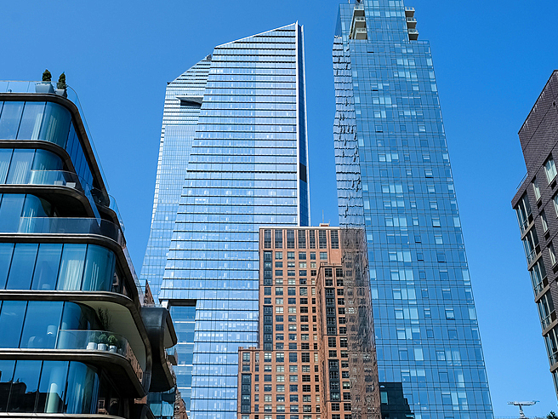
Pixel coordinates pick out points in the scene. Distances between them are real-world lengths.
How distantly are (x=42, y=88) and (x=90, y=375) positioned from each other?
17.1 meters

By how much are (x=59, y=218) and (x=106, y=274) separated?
3.95 meters

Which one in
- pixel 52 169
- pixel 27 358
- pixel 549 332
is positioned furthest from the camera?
pixel 549 332

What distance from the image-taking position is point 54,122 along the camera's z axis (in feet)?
122

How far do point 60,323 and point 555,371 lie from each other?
3797cm

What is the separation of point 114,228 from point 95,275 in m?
3.08

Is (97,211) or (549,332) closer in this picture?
(97,211)

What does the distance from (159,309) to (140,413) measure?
6.84 metres

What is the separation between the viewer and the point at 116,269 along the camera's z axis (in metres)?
36.4

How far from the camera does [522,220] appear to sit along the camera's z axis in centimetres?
5643

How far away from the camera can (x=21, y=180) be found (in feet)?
115

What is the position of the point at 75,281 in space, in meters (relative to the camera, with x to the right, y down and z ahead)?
(-10.49, 3.69, 33.13)

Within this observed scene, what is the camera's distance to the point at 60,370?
30610 millimetres

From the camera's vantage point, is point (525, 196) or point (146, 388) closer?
point (146, 388)

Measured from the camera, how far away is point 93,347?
104 feet

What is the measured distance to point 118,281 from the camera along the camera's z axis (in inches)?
1447

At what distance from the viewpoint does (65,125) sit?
123ft

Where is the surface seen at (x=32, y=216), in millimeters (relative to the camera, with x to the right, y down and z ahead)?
(-13229, 386, 34403)

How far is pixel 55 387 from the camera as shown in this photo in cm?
3017

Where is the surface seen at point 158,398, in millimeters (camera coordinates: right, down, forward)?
(-10514, 16469, 56694)

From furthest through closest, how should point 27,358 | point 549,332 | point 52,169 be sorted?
point 549,332
point 52,169
point 27,358

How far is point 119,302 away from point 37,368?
5.25 meters

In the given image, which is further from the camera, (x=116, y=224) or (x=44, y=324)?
(x=116, y=224)
